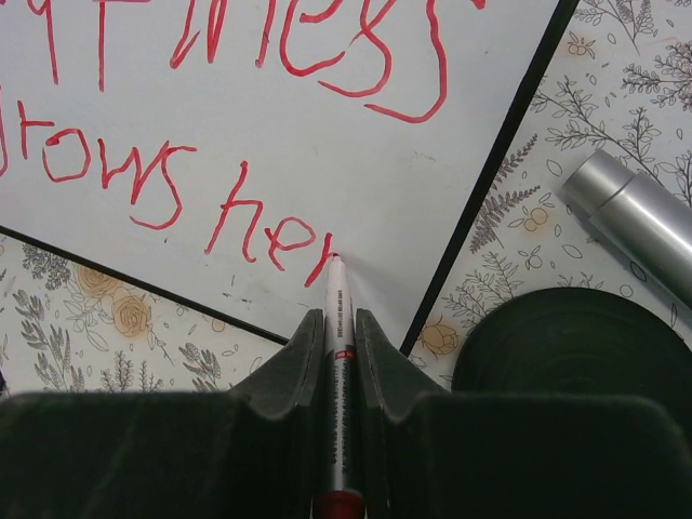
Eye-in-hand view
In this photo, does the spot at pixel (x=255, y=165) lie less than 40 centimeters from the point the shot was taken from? yep
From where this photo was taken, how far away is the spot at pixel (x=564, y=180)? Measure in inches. 8.7 inches
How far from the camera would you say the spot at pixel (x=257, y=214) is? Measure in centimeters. 20.0 centimeters
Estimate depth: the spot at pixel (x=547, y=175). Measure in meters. 0.224 meters
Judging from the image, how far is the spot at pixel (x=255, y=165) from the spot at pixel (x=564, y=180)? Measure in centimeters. 15.9 centimeters
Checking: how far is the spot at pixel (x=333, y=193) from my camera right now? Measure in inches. 7.3 inches
